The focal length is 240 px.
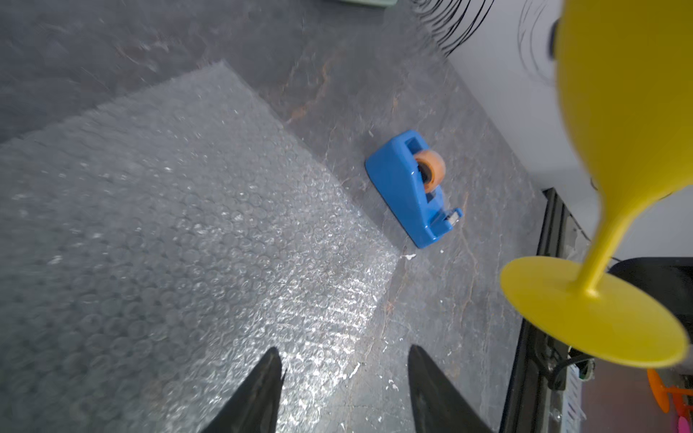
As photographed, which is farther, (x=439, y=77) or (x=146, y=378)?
(x=439, y=77)

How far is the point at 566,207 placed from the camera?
553 millimetres

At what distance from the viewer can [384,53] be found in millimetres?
384

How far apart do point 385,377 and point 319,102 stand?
0.27 meters

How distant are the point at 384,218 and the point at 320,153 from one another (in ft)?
0.32

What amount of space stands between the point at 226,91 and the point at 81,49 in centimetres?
9.5

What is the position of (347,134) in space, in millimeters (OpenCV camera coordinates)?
(4, -92, 283)

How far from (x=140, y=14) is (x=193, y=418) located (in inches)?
11.53

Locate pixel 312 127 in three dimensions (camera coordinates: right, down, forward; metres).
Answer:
(-0.034, -0.091, 0.260)

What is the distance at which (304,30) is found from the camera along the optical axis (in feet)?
1.00

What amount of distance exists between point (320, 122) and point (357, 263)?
0.15m

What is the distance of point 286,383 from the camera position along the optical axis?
0.17 metres

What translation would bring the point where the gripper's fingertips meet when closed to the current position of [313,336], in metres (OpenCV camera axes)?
(-0.024, 0.037, 0.096)

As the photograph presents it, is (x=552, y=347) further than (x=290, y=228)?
Yes

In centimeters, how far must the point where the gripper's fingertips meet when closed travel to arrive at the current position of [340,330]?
11.5

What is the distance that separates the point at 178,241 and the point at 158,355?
6.6 centimetres

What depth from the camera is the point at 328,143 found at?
0.26 metres

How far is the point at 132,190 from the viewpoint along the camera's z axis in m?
0.16

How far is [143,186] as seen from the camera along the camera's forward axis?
167 mm

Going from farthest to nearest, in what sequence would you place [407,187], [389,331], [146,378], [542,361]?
[542,361]
[407,187]
[389,331]
[146,378]

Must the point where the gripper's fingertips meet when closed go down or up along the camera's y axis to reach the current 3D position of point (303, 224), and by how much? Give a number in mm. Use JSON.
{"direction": "up", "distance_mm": 45}

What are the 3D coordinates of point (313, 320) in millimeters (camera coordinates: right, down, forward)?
(-25, 77, 194)

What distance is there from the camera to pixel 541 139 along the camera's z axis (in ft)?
1.70

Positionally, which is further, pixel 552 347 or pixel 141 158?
pixel 552 347

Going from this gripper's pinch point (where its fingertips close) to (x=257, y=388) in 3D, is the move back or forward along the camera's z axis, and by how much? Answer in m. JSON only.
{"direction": "back", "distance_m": 0.024}

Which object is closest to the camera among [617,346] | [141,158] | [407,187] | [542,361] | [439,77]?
[617,346]

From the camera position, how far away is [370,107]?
32.1 cm
